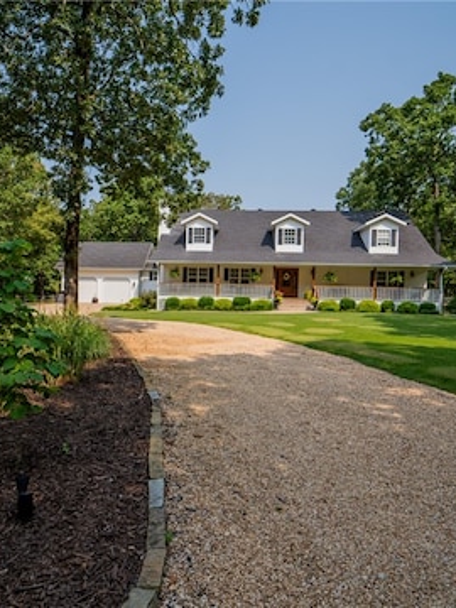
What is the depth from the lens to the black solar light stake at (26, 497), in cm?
276.0
